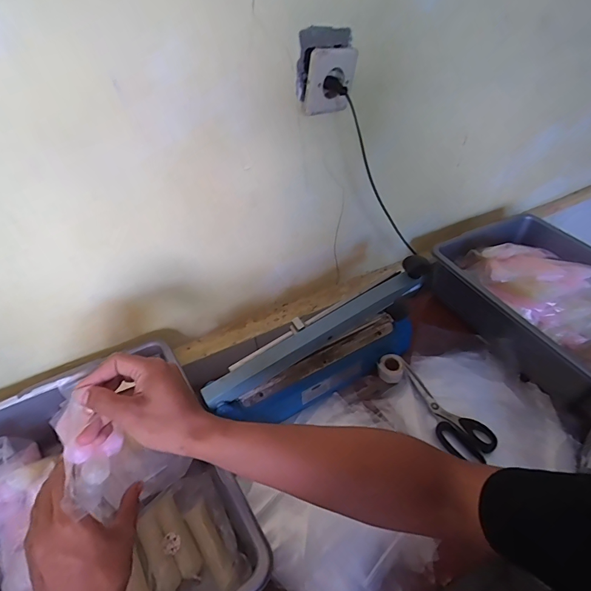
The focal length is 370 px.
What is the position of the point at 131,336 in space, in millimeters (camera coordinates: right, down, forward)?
(-275, 69, 619)

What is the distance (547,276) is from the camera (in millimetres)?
663

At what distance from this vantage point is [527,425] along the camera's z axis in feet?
1.974

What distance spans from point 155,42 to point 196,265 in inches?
11.67

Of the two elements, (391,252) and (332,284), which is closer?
(332,284)

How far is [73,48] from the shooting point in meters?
0.373

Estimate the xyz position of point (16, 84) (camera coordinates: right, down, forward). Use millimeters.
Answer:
(-281, -212, 370)

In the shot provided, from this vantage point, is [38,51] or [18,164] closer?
[38,51]

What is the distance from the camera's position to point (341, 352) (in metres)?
0.631

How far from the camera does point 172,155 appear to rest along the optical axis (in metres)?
0.477

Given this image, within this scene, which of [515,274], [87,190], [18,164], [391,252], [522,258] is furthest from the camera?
[391,252]

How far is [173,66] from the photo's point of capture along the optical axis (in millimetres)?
426

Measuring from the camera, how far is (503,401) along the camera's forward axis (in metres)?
0.632

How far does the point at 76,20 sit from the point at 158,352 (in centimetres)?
43.0

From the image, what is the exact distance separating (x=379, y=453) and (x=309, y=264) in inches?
16.85

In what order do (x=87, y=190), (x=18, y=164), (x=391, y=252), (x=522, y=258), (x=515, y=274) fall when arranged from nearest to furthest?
(x=18, y=164), (x=87, y=190), (x=515, y=274), (x=522, y=258), (x=391, y=252)

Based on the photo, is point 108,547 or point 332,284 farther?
point 332,284

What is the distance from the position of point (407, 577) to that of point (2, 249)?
64.9cm

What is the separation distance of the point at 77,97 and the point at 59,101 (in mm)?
18

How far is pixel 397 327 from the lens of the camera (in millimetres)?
676

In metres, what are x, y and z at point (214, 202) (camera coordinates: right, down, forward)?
(-0.122, -0.139, 0.554)

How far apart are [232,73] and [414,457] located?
0.489 meters

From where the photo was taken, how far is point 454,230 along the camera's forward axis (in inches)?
37.43
